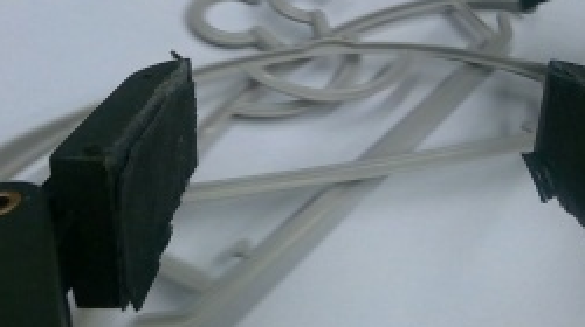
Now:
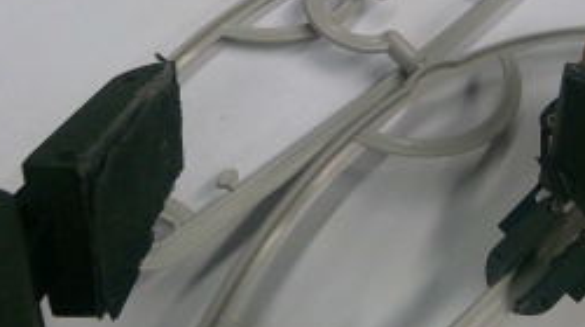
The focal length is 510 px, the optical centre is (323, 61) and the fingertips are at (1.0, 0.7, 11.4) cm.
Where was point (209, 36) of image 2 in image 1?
[222, 113]
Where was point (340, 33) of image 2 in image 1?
[340, 98]
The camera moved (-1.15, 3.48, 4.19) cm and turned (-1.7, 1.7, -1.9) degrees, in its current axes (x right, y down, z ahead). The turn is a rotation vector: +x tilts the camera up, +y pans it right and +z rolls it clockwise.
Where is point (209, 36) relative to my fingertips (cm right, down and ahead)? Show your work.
Same point in image 1: (222, 113)
Lens distortion: small
Corrected for the turn = (222, 113) rotated by (1.7, -1.7, 1.9) degrees = (205, 94)
Parallax in y = 94 − 36 = 58 px
Pixels from centre = 94 − 61 = 33 px
Depth = (focal length × move down − pixels from centre × move ahead) ÷ parallax = (510 × 3.48 − 33 × 4.19) ÷ 58 = (1774.8 − 138.27) ÷ 58 = 1636.53 ÷ 58 = 28.2 cm
Right of the camera = (x − centre x) × depth ÷ focal length = (209 − 323) × 28.2 ÷ 510 = -6.3 cm
Down from the camera = (y − centre y) × depth ÷ focal length = (36 − 61) × 28.2 ÷ 510 = -1.4 cm
From the fingertips = (right, down, depth) − fingertips = (-6.3, -1.4, 28.2) − (1.0, 0.7, 11.4) = (-7.3, -2.1, 16.8) cm
Between the fingers? no
